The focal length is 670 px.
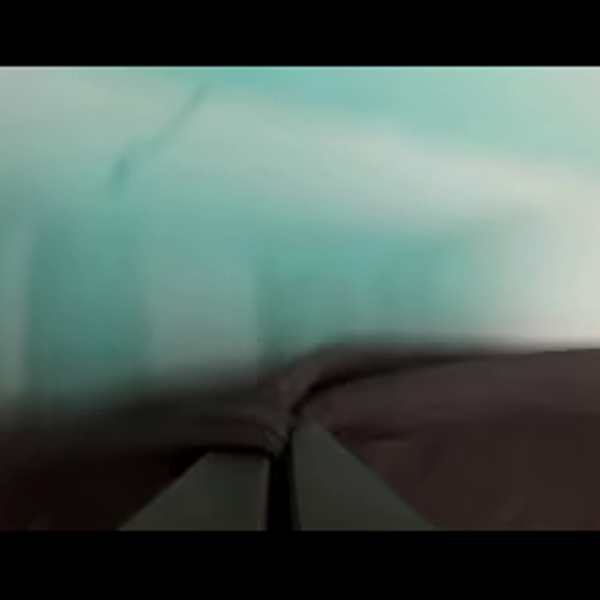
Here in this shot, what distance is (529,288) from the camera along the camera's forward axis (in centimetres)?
35.5

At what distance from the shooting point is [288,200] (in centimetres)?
27.8

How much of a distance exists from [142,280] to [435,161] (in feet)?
0.57

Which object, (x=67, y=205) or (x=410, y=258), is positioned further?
(x=410, y=258)

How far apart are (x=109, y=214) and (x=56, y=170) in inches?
0.89

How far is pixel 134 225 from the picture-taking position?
0.24 m

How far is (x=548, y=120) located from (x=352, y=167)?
0.557 ft

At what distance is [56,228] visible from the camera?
0.22 meters

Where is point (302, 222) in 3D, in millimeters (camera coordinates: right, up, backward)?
(1, 32, -279)

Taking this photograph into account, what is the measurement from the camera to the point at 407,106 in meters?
0.34

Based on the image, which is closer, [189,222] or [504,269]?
[189,222]

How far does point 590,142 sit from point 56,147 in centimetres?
33.7

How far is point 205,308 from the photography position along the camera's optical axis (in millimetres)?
244

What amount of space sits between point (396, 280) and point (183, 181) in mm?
107

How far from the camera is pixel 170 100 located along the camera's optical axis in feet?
0.84

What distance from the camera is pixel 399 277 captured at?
0.30 m

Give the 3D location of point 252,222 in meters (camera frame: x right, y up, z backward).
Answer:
(-0.019, 0.031, -0.265)

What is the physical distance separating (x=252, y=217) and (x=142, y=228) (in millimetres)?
48

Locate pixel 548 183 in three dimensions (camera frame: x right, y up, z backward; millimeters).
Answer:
(144, 67, -390)

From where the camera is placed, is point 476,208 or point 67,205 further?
point 476,208

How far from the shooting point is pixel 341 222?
29.1cm
